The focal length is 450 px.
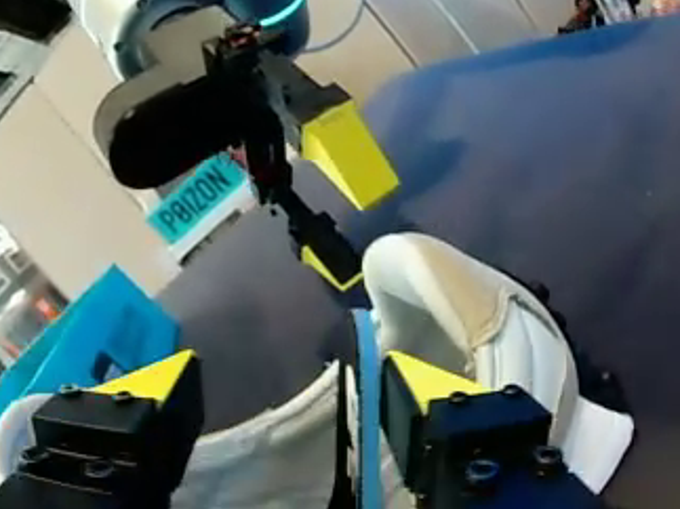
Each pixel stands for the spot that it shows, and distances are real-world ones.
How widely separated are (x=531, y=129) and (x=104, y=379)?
466mm

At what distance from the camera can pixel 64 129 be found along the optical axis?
1989 mm

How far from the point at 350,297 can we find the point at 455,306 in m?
0.270

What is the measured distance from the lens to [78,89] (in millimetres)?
1908

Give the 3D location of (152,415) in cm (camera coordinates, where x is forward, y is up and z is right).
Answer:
(8.2, -3.4, -3.7)

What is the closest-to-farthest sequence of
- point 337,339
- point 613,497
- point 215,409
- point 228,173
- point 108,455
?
1. point 108,455
2. point 613,497
3. point 337,339
4. point 215,409
5. point 228,173

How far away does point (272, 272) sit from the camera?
0.559m

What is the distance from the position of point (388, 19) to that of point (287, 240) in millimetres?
1739

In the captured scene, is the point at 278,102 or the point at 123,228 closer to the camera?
the point at 278,102

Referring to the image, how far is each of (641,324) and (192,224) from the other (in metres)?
1.655

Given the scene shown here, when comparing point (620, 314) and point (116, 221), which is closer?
point (620, 314)

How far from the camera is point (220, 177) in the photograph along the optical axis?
1.639m

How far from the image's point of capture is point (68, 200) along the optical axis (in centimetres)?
213.3

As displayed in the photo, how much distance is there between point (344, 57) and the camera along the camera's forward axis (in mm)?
1963

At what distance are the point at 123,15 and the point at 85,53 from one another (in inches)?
84.07

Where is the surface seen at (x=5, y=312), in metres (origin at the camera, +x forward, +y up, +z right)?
(3.247, -0.663, -3.030)

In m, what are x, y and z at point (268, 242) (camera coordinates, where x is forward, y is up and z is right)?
(0.666, 0.017, -0.107)

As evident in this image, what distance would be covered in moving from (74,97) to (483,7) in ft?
7.412

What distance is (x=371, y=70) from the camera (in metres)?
2.011

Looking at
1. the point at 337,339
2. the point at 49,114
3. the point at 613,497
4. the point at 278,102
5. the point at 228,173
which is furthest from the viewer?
the point at 49,114

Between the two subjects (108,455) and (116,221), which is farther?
(116,221)

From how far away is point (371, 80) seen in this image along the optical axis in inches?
80.02

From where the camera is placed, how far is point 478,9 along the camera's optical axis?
2.054 meters
